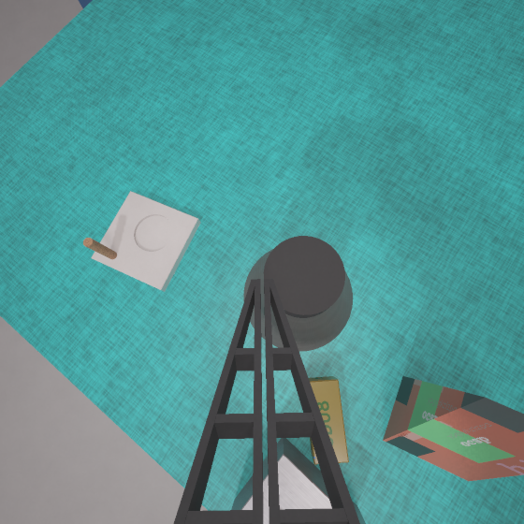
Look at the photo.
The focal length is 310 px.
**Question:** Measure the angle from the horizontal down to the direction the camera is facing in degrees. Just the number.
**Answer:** 75

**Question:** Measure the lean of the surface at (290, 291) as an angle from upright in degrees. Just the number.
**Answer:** 90

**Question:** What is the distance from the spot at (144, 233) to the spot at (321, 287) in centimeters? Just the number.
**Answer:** 23.0

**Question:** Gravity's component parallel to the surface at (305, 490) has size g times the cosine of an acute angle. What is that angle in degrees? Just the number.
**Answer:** 90

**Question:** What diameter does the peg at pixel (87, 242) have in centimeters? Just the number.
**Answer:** 0.8

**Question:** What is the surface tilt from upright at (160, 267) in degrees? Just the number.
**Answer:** 90

